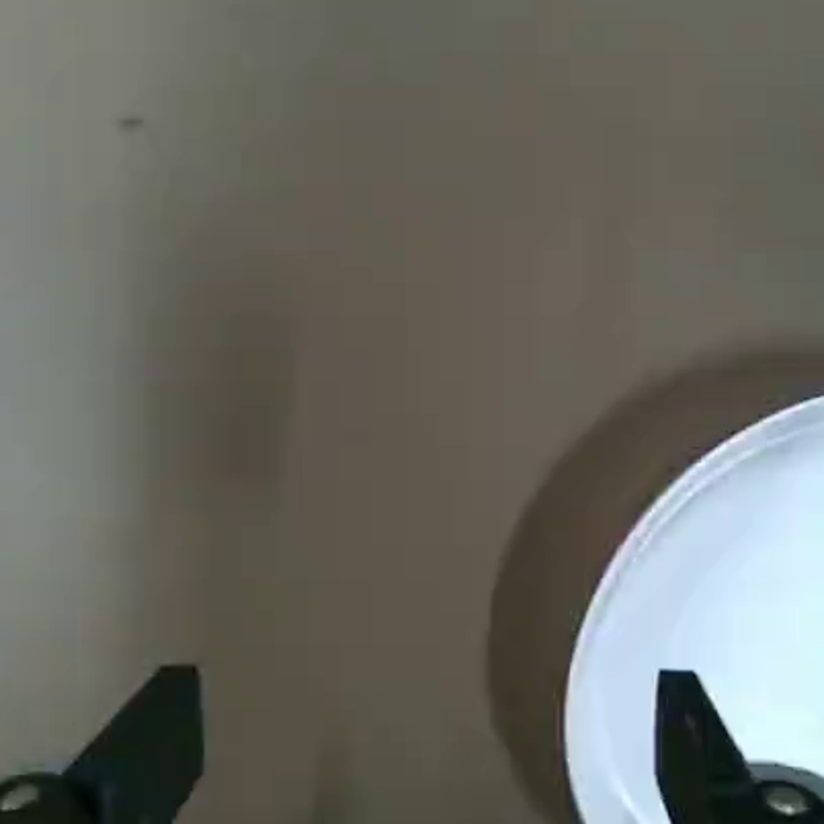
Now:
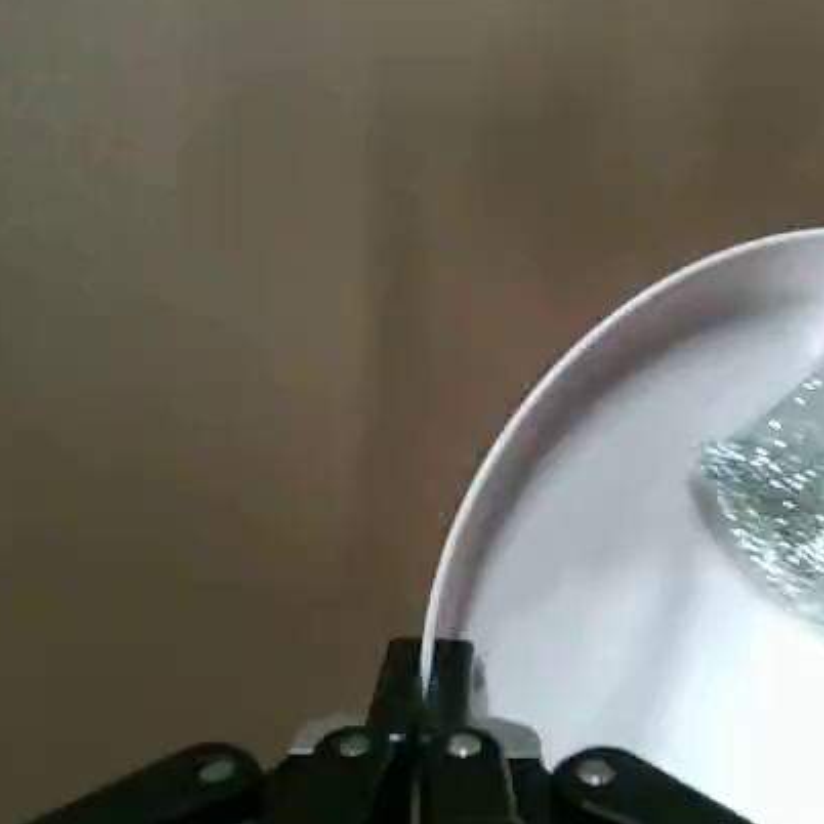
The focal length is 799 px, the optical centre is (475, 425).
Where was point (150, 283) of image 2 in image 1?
[501, 372]
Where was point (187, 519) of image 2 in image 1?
[490, 524]
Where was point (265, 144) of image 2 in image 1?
[589, 292]
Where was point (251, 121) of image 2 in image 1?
[583, 277]
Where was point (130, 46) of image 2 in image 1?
[521, 222]
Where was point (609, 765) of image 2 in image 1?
on the gripper
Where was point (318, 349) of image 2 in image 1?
[594, 429]
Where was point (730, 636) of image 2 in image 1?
out of view
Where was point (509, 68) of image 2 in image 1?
[757, 260]
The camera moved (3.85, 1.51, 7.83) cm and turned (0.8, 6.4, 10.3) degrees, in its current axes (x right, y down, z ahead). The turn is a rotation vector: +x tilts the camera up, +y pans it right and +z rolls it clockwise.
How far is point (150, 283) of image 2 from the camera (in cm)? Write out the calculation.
Same point in image 1: (501, 372)
Lens distortion: small
Without the rotation = (501, 372) rotated by (-0.8, -6.4, -10.3) degrees = (403, 387)
Disparity in x = 403 - 150 = 253 px
Pixels from centre = 403 - 475 = -72 px
Depth = (focal length * move right - pixels from centre * move ahead) / disparity = (799 * 3.85 - (-72) * 7.83) / 253 = (3076.15 - (-563.76)) / 253 = 3639.91 / 253 = 14.4 cm
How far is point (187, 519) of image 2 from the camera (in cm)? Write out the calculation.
Same point in image 1: (490, 524)
Lens distortion: small
Without the rotation = (490, 524) rotated by (-0.8, -6.4, -10.3) degrees = (420, 539)
Disparity in x = 420 - 187 = 233 px
Pixels from centre = 420 - 475 = -55 px
Depth = (focal length * move right - pixels from centre * move ahead) / disparity = (799 * 3.85 - (-55) * 7.83) / 233 = (3076.15 - (-430.65)) / 233 = 3506.8 / 233 = 15.1 cm
